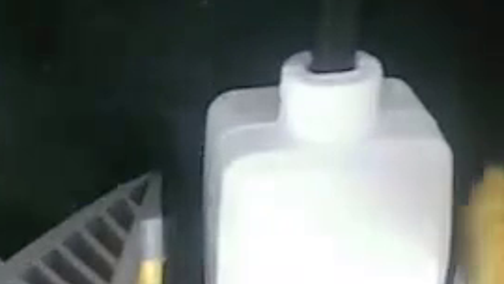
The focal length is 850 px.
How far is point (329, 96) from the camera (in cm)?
10.1
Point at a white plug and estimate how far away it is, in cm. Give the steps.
Position in the image: (325, 165)
Endpoints: (208, 252), (448, 252)
Size in pixels = 448 - 208 = 240 px
Actual size ~ 3.1 cm
Depth = focal length * actual size / size in pixels = 850 * 3.1 / 240 = 11.0 cm
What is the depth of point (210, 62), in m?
0.111
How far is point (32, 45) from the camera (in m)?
0.106
